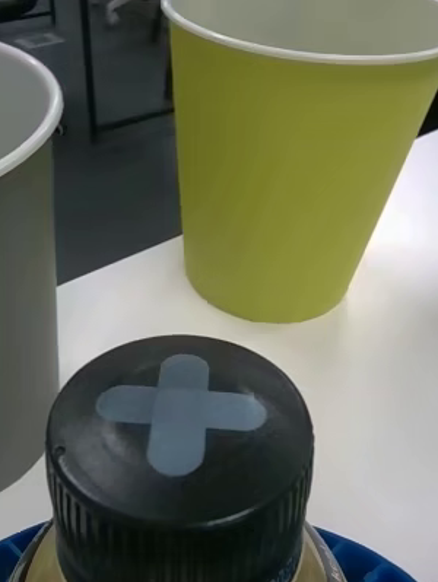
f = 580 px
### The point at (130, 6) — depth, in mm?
Roughly 3591 mm from the viewpoint.

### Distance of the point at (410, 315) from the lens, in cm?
It's about 52.7 cm away.

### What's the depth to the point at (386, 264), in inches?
About 22.9 in from the camera.

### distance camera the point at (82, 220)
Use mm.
Close to 1902 mm.

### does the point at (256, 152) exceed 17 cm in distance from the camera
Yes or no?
Yes.

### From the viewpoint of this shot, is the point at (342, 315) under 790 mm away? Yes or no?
Yes.

